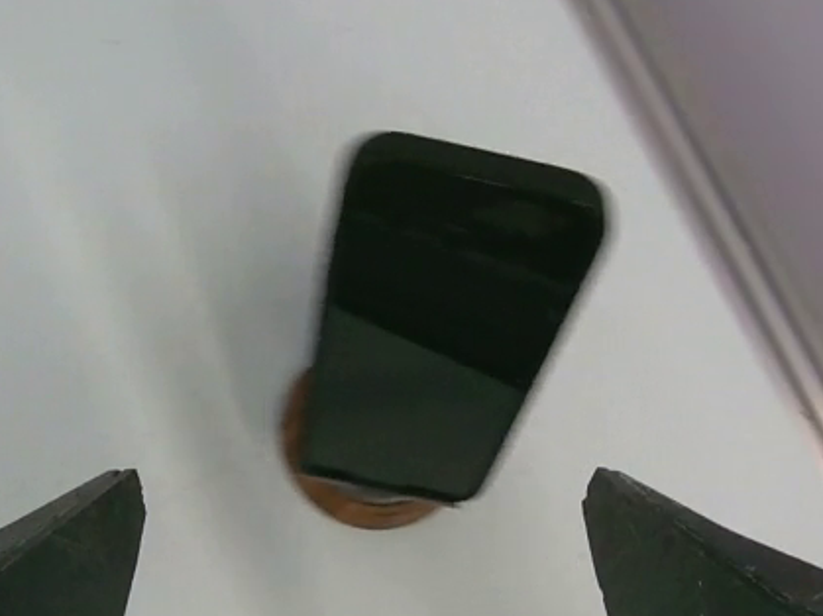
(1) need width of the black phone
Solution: About 7.1 centimetres.
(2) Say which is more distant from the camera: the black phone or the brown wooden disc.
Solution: The brown wooden disc.
